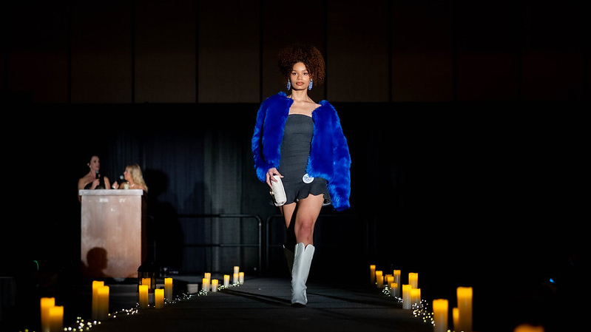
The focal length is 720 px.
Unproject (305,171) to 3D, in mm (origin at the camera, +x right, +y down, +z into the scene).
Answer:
(62, 34, 4668)

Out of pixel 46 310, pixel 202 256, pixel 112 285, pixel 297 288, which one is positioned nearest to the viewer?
pixel 46 310

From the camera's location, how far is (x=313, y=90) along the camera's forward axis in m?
11.9

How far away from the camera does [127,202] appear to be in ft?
25.5

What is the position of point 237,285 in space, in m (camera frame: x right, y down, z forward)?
(-0.57, 1.16, 7.02)

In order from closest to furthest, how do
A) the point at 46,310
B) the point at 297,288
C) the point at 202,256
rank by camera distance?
the point at 46,310
the point at 297,288
the point at 202,256

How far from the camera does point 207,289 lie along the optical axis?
6.25 m

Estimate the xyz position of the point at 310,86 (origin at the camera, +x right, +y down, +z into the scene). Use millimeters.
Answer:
(100, -539, 4863)

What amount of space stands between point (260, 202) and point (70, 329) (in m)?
8.26

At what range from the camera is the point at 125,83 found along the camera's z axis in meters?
11.7

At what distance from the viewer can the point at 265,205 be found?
11.5m

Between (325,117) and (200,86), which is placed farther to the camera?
(200,86)

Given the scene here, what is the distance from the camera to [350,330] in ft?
11.1

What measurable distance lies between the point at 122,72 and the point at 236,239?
10.9 feet

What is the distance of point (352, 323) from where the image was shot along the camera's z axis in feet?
11.9

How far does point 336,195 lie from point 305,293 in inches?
27.0

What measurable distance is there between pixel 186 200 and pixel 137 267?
3923 mm

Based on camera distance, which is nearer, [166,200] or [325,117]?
[325,117]

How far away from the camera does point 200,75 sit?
11.8 metres

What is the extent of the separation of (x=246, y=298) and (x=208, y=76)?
7240 millimetres

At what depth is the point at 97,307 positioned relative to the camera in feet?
12.5

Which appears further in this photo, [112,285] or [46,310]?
[112,285]

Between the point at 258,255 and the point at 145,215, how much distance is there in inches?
141
